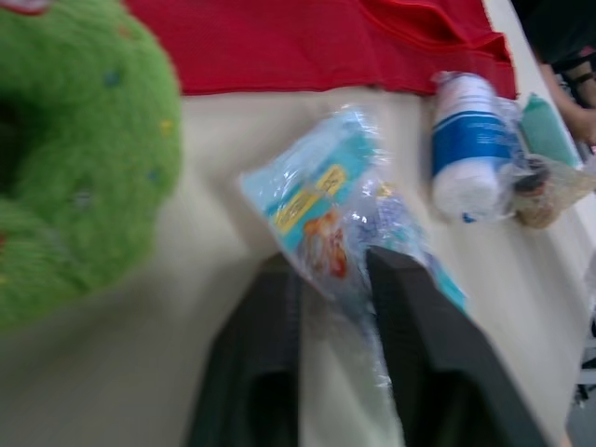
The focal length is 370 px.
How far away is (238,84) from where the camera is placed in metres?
0.103

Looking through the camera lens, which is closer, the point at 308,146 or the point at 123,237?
the point at 123,237

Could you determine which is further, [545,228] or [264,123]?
[545,228]

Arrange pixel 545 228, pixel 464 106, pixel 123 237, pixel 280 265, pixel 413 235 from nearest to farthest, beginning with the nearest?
1. pixel 123 237
2. pixel 280 265
3. pixel 413 235
4. pixel 464 106
5. pixel 545 228

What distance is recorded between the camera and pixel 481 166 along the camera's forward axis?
165 mm

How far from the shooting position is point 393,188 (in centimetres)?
12.1

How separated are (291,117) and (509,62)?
265mm

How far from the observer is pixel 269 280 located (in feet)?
0.264

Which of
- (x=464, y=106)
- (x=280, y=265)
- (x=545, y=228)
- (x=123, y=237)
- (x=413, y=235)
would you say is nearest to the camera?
(x=123, y=237)

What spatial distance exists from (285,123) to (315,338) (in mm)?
65

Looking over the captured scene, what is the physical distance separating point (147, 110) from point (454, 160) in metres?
0.146

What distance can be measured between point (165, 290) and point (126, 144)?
0.098 feet

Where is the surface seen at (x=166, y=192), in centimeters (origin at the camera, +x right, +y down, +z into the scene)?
(-2.6, -0.7, 7.1)

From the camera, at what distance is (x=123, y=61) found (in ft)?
0.197

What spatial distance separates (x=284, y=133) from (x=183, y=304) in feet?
0.202

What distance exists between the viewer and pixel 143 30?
0.213 feet

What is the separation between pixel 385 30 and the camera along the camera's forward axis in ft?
0.587

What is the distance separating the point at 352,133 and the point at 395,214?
0.095 ft

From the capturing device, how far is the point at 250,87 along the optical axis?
10.6 centimetres

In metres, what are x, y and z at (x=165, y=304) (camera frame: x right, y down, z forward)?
(-0.027, 0.015, 0.073)

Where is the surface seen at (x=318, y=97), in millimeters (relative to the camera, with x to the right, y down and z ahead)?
(6, -47, 132)

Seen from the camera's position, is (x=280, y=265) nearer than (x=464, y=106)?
Yes

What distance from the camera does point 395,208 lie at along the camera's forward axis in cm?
11.8
